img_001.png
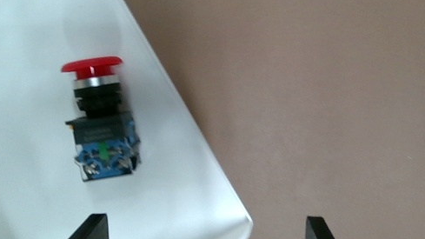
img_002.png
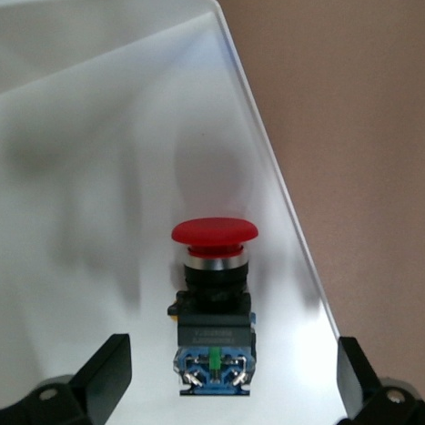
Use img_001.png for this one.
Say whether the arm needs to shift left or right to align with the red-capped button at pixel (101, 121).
Confirmed: left.

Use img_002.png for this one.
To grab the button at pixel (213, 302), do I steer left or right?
For the button at pixel (213, 302), it's left.

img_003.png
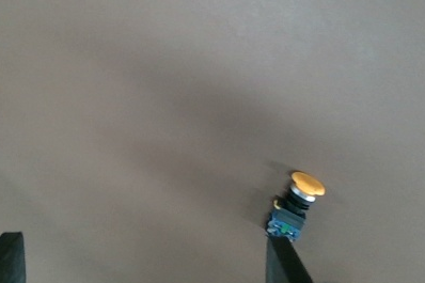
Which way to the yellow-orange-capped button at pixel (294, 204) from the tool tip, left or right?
I'd say right.

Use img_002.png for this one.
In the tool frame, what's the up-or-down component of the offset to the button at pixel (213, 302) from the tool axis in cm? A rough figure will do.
It's 2 centimeters up.

